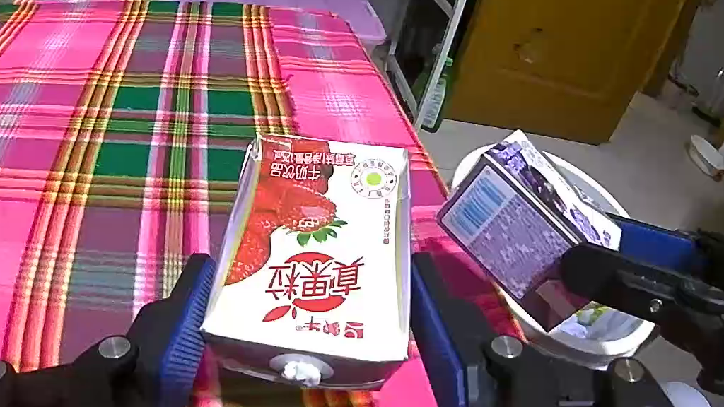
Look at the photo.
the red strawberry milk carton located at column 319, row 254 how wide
Somewhere near 0.050 m.

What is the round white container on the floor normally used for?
It is normally used for holding rubbish.

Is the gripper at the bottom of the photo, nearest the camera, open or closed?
It is open, with its jaws apart on either side of an item.

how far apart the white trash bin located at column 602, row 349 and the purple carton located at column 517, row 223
They're about 0.209 m apart.

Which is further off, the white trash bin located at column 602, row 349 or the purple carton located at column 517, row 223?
The white trash bin is farther.

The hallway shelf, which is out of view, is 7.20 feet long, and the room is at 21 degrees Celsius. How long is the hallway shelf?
The hallway shelf is 7.20 feet long.

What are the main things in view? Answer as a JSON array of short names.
["strawberry drink carton", "purple carton", "plaid cloth", "white bin", "green bottle", "brown door", "gripper jaws"]

